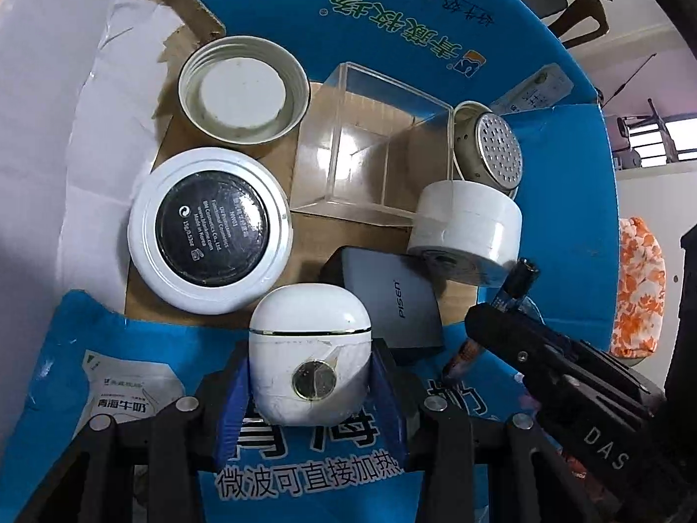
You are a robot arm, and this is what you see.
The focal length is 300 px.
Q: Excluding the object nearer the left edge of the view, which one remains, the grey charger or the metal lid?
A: the grey charger
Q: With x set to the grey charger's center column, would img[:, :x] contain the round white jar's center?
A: yes
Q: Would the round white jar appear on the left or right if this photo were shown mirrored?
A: right
